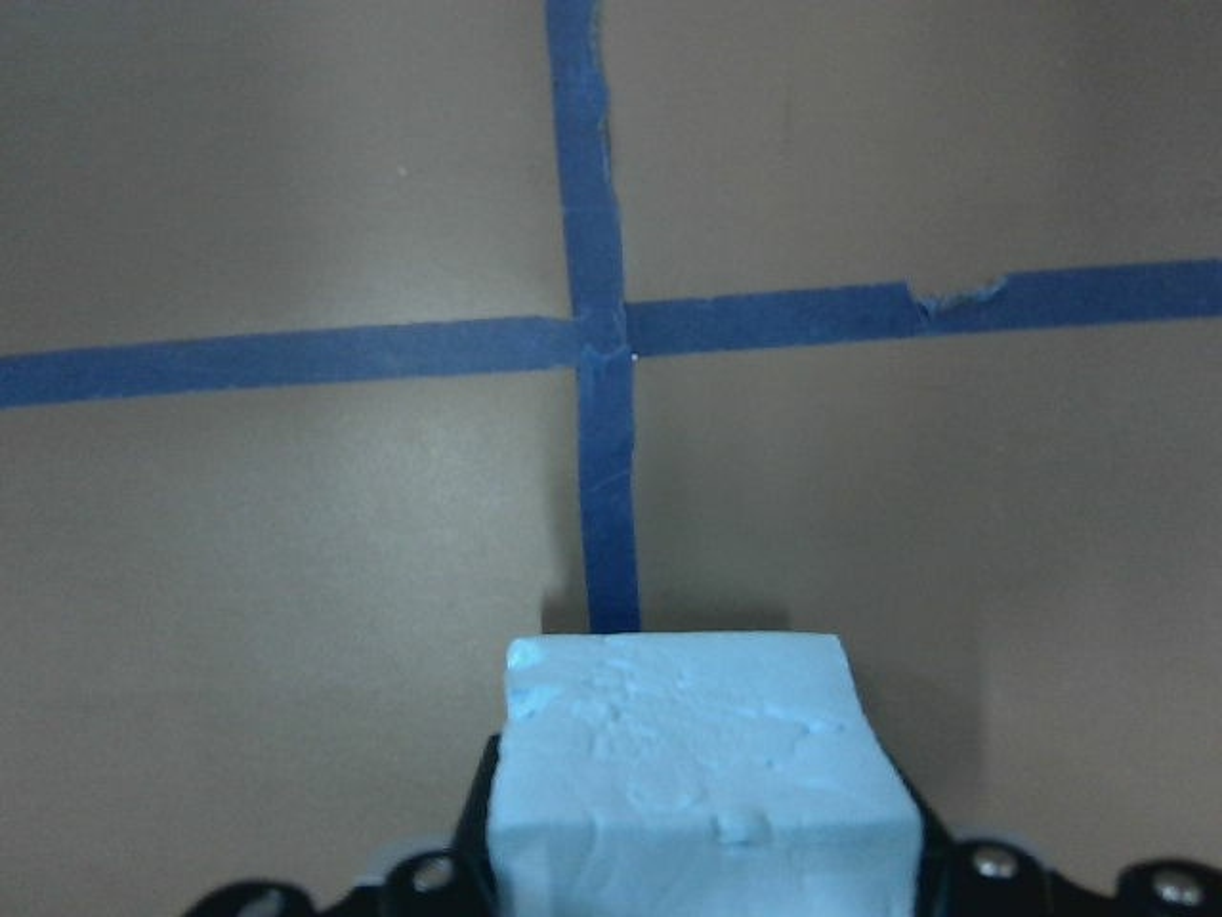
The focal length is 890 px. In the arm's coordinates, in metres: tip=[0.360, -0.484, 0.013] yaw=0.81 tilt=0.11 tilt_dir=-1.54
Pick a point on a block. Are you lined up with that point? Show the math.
Block: pixel (690, 774)
Going straight down, the gripper lands at: (681, 727)
Offset right in the picture ≈ 0.002 m
Offset up in the picture ≈ 0.018 m, ignoring height (the point only appears below the landing spot because of the viewpoint)
Picture right, in the arm's axes = (cos(yaw), sin(yaw)) = (cos(0.81), sin(0.81)) = (0.689, 0.724)
Picture up, in the arm's axes = (-sin(yaw), cos(yaw)) = (-0.724, 0.689)
Move = offset right × picture right + offset up × picture up = 0.002 × (0.689, 0.724) + 0.018 × (-0.724, 0.689) = (-0.012, 0.014) m
Goal = tip + move = (0.360, -0.484) + (-0.012, 0.014) = (0.348, -0.470) m
Length of the move = √((-0.012)² + 0.014²) = 0.018 m
Lined up (within 0.02 m)? 0.018 < 0.02, so yes
